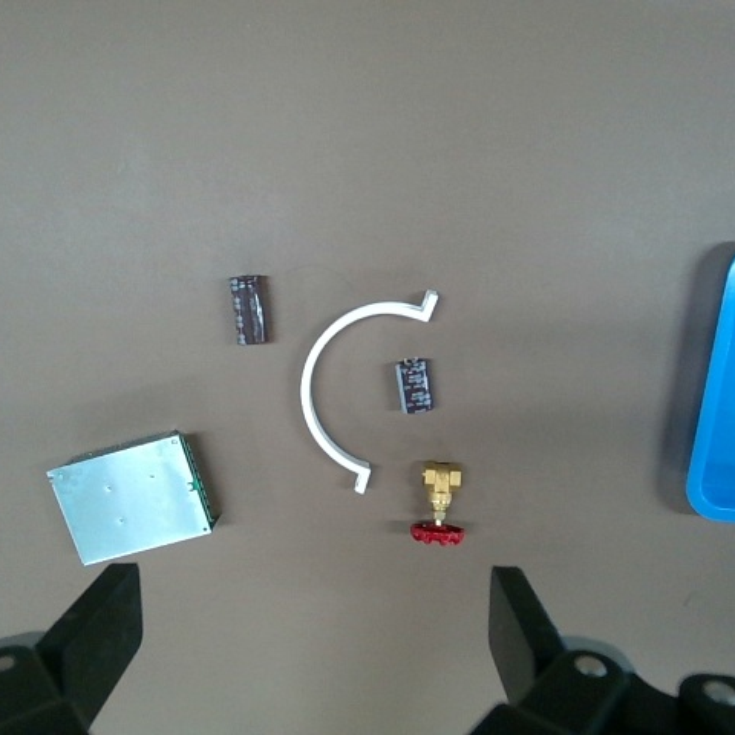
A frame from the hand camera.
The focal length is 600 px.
**What are the components, in cm, of the vector that starts at the fingertips and ends at the dark maroon electrolytic capacitor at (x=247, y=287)? Use camera axes x right, y up, z forward.**
-8.3, 13.9, 36.2

**Could you estimate how far the curved white clip is from the gripper's fingertips in each direction? Please give signed x, y, z in cm, where the axes are x right, y up, z forward.**
4.1, 12.2, 36.3

